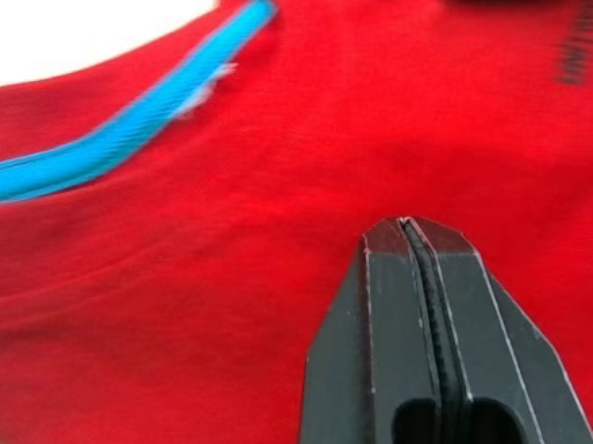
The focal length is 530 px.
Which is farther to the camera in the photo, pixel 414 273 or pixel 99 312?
pixel 99 312

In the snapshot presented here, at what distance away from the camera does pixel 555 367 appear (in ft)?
0.196

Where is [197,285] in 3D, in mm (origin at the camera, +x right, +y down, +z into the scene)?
(-17, 11, 98)

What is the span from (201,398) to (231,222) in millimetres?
32

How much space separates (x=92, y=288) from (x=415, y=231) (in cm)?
5.9

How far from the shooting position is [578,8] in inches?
5.11

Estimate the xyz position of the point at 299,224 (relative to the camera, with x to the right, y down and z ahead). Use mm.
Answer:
(1, 0, 103)

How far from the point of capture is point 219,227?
0.104 metres

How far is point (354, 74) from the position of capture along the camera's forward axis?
0.408 ft

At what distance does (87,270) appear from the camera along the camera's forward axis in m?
0.103

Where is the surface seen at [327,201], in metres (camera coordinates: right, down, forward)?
(0.006, -0.004, 0.105)

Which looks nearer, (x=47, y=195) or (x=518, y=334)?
(x=518, y=334)

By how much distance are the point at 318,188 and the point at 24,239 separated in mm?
57

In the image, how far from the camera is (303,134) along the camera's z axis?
113 mm

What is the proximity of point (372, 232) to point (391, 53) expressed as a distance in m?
0.065

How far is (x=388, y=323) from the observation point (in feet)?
0.207

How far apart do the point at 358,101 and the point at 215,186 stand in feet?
0.122

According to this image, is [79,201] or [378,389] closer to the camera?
[378,389]

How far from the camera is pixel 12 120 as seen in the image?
130 mm

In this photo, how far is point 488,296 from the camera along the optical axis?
0.067 metres

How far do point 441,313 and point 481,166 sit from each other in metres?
0.051
